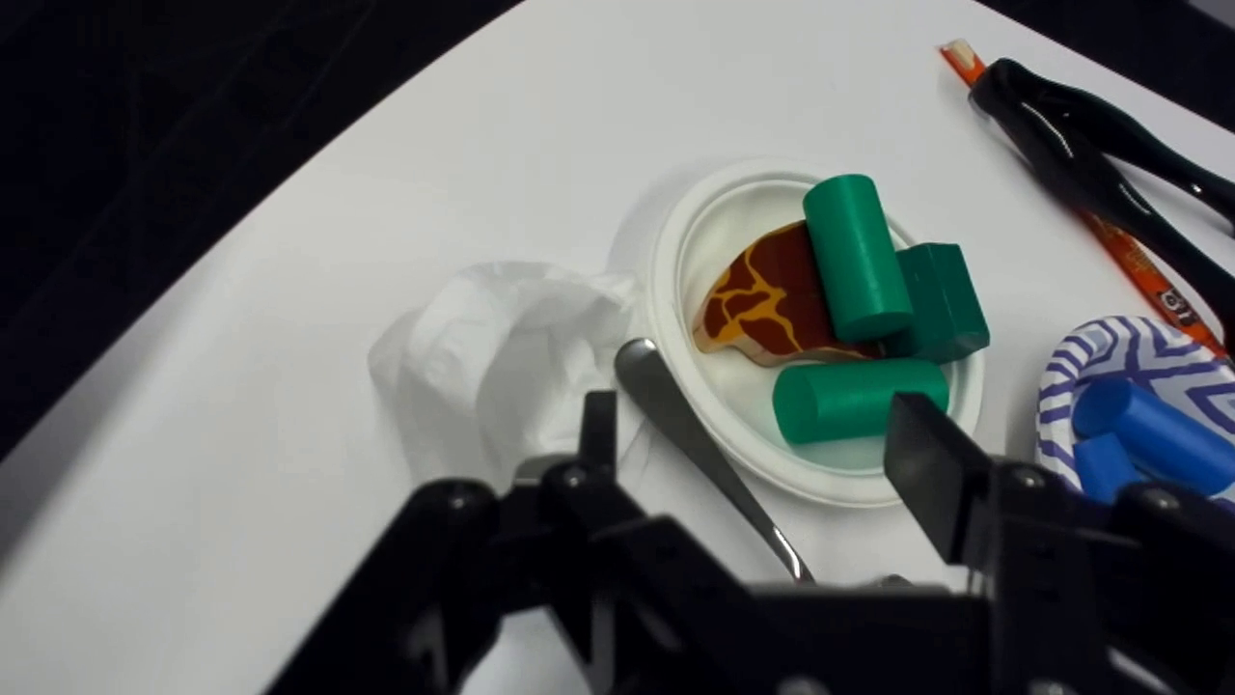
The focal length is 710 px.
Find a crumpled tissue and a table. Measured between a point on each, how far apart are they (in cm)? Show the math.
Crumpled tissue: at (501, 367), depth ≈ 17.5 cm
Table: at (317, 318), depth ≈ 23.0 cm
Difference across the image ≈ 7.0 cm
Depth difference = 23.0 − 17.5 = 5.5 cm
Straight-line distance = √(difference across the image² + depth difference²) = √(7.0² + 5.5²) = 8.9 cm
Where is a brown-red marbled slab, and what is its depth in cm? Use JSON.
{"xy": [761, 299], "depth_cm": 27.4}
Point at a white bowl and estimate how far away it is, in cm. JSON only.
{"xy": [665, 299], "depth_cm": 25.9}
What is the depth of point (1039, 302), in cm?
35.4
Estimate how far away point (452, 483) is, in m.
0.115
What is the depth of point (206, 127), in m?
1.074
